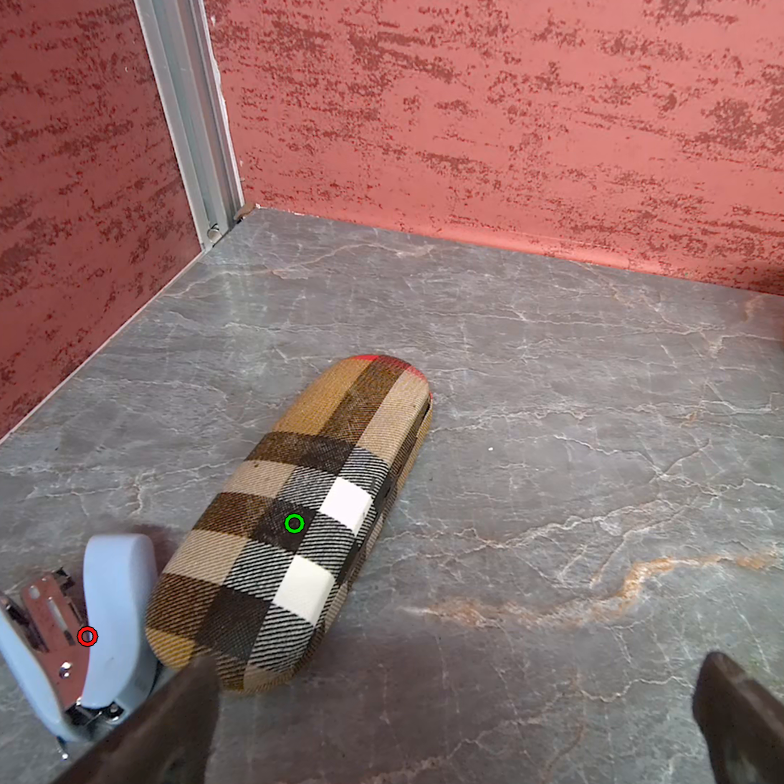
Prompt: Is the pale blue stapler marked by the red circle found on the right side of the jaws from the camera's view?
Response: No.

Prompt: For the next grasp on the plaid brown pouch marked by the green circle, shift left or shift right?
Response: Left.

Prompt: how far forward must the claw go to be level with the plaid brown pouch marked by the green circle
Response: Approximately 78mm.

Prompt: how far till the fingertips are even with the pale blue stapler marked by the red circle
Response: Approximately 51mm.

